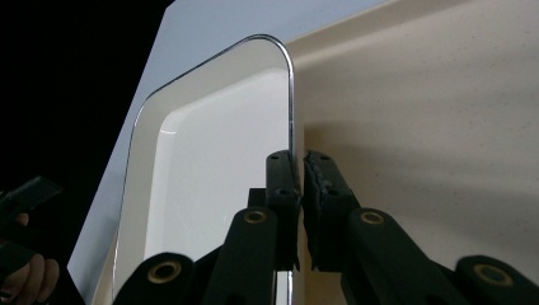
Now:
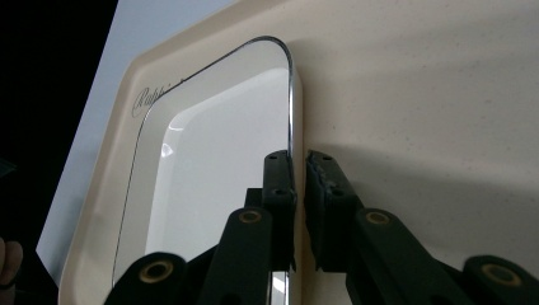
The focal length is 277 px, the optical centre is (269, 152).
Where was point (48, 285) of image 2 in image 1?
[79, 303]
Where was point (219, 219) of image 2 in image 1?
hidden
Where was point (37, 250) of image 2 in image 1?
[68, 269]
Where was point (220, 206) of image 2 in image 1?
hidden
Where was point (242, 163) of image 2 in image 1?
hidden
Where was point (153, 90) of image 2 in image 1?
hidden
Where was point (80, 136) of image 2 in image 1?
[114, 159]
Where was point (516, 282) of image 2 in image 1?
on the gripper
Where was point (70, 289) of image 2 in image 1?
out of view
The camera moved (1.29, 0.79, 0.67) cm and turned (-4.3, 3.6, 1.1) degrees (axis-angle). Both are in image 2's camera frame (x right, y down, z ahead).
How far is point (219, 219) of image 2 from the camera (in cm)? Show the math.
Match in image 1: hidden, so can't triangulate
Estimated depth ≈ 15.6 cm
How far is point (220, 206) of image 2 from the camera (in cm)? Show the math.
Match in image 1: hidden, so can't triangulate
Estimated depth ≈ 15.9 cm
